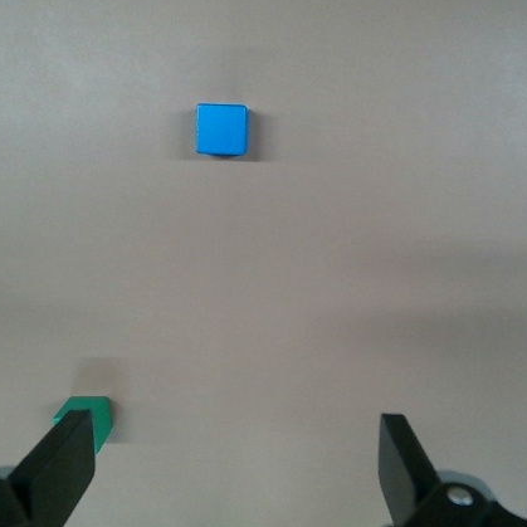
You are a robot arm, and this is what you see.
Which of the green cube seen at (101, 400) or the blue block seen at (221, 121) would a right-to-left scan of the image pass over second?
(1) the green cube
(2) the blue block
Answer: (1)
With x counting up from the image's left edge, would assigning the blue block seen at (221, 121)'s x to the green cube seen at (101, 400) by mistake give an x that is too large or too small?
(1) too large
(2) too small
Answer: (1)
